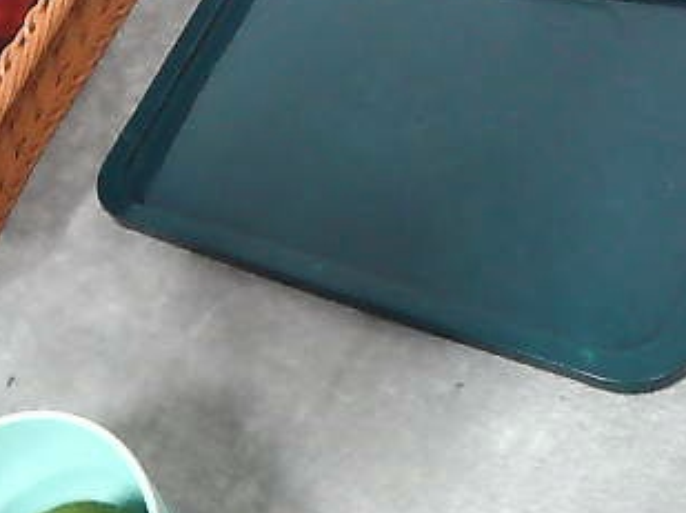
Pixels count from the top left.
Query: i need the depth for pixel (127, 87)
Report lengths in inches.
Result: Close to 19.3 in.
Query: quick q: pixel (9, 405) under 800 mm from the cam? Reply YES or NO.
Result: YES
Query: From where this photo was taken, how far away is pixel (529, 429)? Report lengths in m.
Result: It's about 0.344 m away.
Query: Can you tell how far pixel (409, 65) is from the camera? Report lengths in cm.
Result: It's roughly 43.6 cm from the lens.
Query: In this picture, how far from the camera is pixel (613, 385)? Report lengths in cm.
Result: The depth is 33.8 cm.
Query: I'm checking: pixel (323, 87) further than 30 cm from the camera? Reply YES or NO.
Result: YES
